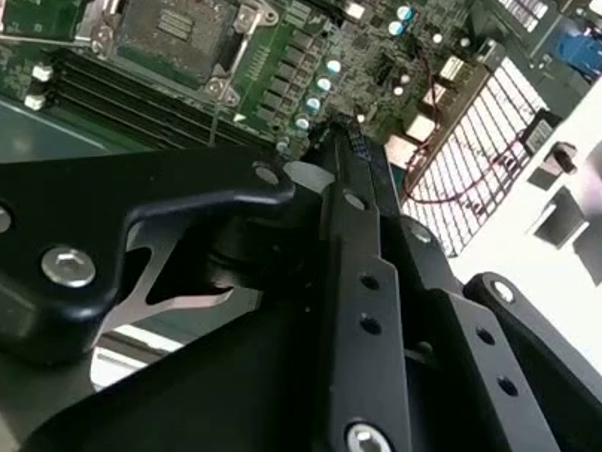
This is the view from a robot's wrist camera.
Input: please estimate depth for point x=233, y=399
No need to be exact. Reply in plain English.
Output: That's 7 cm.
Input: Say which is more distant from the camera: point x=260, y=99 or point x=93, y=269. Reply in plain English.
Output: Point x=260, y=99 is the more distant one.
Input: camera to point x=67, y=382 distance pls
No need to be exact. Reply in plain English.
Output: That's 7 cm.
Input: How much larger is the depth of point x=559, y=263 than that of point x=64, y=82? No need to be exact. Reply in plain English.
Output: 9 cm more distance.
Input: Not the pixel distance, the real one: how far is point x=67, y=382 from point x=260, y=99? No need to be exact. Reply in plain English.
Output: It comes to 30 cm.
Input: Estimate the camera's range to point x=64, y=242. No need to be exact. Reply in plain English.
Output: Roughly 8 cm.
